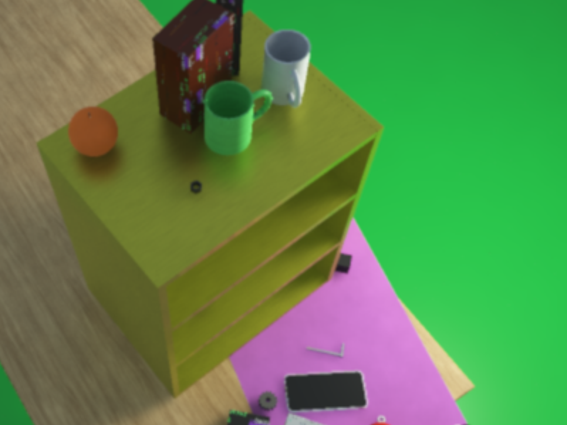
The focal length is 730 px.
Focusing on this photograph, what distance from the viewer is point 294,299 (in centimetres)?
156.2

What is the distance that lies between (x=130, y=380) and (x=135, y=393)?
0.096ft

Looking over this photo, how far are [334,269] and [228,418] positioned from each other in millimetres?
379

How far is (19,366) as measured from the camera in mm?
1443

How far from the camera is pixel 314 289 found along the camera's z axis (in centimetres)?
157.7

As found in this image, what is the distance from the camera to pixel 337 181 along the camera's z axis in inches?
51.11

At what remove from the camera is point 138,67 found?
6.108 feet

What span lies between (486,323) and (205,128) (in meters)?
1.630

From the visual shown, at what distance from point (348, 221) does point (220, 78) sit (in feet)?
1.348

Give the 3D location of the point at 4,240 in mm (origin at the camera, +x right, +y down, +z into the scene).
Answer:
(-624, 62, 1583)

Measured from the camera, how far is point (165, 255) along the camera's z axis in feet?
3.293

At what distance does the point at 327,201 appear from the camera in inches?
50.25

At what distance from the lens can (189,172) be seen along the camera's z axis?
1.075 m

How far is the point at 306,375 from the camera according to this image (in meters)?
1.485

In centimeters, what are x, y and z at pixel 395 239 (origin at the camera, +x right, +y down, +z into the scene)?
(37.2, 9.3, 257.1)

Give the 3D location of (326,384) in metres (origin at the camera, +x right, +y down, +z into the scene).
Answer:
(0.083, 0.342, 1.480)
